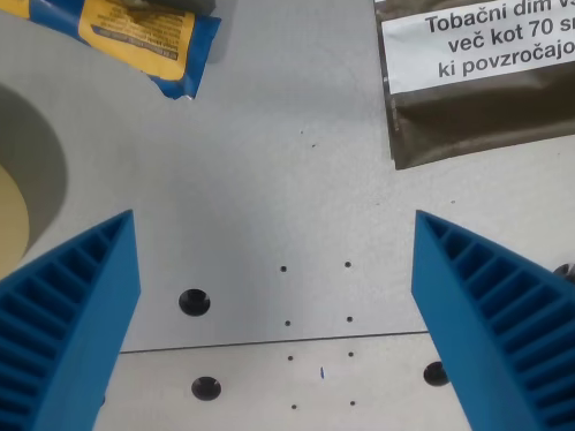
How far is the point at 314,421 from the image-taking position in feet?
1.417

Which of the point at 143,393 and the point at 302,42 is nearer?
the point at 302,42

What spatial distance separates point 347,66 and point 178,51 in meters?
0.084

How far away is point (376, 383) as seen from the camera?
0.421m

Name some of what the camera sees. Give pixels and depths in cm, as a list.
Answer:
- grey table (287, 165): 36.2 cm
- dark brown tobacco pouch (512, 50): 33.7 cm

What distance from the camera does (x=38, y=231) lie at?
14.73 inches

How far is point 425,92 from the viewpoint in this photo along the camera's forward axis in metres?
0.345

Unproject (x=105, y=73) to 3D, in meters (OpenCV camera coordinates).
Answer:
(-0.089, -0.069, 0.340)

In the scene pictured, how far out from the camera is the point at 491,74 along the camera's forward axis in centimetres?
34.2

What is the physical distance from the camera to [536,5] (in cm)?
32.9

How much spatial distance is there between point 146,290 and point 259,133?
11.3cm

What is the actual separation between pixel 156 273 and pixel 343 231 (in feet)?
0.351

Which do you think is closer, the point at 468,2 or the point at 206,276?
the point at 468,2

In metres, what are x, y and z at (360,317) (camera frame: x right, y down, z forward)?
(0.042, 0.059, 0.402)

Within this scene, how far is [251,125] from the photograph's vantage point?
13.89 inches

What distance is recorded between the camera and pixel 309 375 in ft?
1.369

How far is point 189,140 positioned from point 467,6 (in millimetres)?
149

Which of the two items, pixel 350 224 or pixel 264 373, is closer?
pixel 350 224
